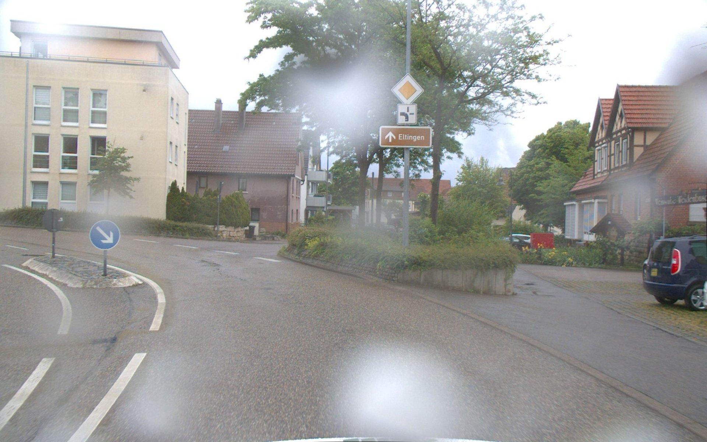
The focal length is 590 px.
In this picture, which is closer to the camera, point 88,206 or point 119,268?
point 119,268

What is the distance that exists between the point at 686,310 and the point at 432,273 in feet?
18.1

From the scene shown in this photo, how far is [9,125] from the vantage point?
118ft

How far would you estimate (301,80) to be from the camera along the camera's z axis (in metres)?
19.1

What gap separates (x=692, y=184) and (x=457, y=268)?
715 inches

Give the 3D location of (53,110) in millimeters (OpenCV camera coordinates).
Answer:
(-18708, -6213, 36362)

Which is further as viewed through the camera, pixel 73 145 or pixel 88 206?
pixel 73 145

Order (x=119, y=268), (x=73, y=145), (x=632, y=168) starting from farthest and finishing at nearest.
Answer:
(x=73, y=145) > (x=632, y=168) > (x=119, y=268)

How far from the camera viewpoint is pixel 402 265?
1343 centimetres

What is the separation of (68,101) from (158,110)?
215 inches

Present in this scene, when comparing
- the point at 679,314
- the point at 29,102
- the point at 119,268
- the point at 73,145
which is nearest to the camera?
the point at 679,314

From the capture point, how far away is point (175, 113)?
39.8 m

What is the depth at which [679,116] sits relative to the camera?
29.8 meters

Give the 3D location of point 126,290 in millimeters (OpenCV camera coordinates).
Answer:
(-4701, 1395, 12001)

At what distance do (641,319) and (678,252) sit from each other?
3.05m

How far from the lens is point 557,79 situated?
700 inches

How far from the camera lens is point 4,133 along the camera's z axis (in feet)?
118

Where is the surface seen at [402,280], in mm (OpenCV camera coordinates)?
(973, 1356, 13427)

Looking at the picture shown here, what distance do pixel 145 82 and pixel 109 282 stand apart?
27.9 meters

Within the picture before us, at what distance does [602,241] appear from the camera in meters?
28.6

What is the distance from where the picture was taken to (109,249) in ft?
41.1

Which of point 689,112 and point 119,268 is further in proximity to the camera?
point 689,112

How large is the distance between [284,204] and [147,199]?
1463cm
